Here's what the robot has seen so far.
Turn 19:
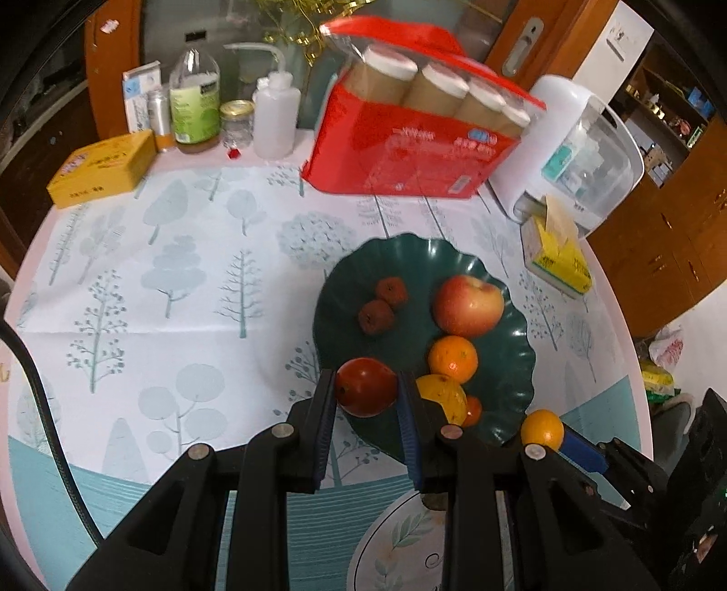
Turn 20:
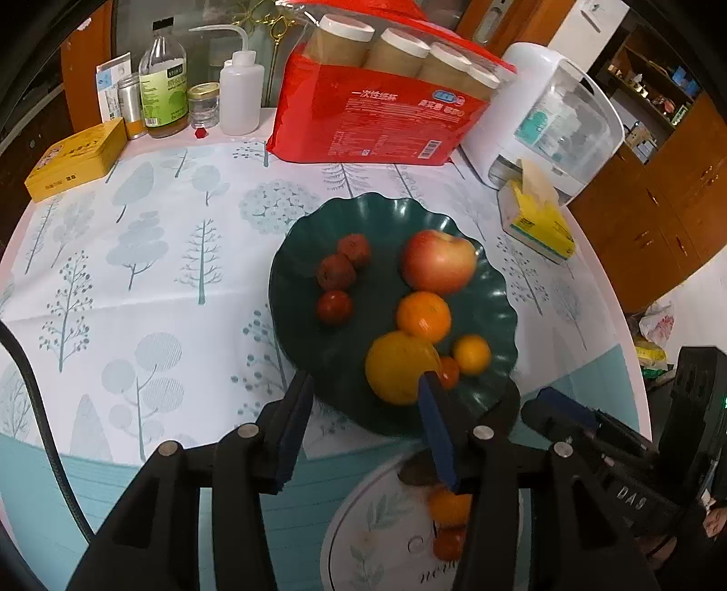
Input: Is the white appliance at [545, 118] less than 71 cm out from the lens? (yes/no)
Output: Yes.
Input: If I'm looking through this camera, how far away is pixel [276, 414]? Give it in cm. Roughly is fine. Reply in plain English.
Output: It's 9 cm away.
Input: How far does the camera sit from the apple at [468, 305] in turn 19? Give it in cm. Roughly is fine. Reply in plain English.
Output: 23 cm from the camera.
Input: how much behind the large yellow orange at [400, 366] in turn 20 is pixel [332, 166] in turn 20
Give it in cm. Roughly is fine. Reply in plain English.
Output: Close to 15 cm.
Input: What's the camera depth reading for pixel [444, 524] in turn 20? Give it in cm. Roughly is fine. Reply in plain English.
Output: About 16 cm.
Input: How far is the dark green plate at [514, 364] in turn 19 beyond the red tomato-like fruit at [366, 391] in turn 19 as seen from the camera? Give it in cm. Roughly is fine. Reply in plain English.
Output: 16 cm more distance.
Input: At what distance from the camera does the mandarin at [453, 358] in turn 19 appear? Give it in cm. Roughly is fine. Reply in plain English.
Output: Around 23 cm.
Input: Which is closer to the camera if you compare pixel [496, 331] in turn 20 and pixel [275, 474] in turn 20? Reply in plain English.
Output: Pixel [275, 474] in turn 20, it seems.
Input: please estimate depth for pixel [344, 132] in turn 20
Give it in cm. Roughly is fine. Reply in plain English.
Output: Estimated at 28 cm.
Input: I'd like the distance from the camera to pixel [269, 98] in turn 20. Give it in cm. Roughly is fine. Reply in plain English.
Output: The depth is 37 cm.
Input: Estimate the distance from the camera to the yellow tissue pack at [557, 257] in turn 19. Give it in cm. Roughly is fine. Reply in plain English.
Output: 35 cm from the camera.
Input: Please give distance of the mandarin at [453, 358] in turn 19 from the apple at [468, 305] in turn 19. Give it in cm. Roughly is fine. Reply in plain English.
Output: Just about 5 cm.
